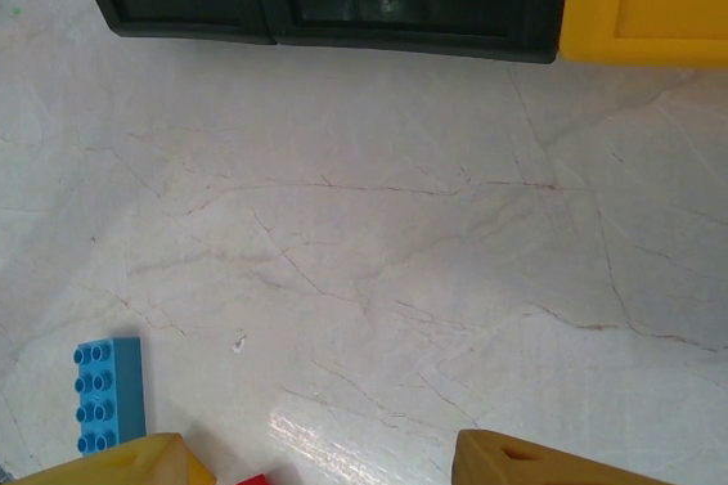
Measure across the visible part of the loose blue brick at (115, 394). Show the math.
Real size ≈ 3.7 cm
Endpoints: (78, 397), (142, 393)
Size in pixels = sqrt((142 - 78)^2 + (397 - 393)^2) = 64 px
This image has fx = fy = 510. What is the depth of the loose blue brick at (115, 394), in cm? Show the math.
Depth = focal length * real size / size in pixels = 510 * 3.7 / 64 = 29.5 cm
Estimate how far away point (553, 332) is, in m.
0.18
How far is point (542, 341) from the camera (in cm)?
18.6
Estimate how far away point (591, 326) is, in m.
0.18
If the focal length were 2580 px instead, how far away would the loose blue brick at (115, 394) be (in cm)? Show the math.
Depth = focal length * real size / size in pixels = 2580 * 3.7 / 64 = 149.2 cm
